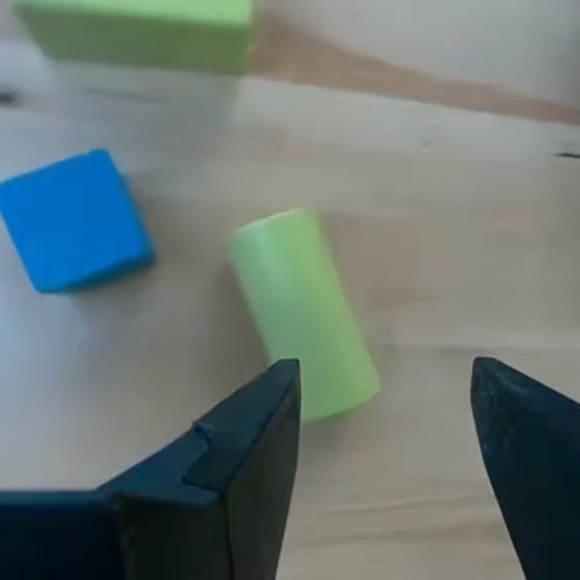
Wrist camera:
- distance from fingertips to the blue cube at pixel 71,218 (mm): 93
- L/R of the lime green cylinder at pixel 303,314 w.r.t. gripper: left
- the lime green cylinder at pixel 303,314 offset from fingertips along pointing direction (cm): 4.4
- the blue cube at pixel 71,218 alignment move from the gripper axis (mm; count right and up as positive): [-81, 28]
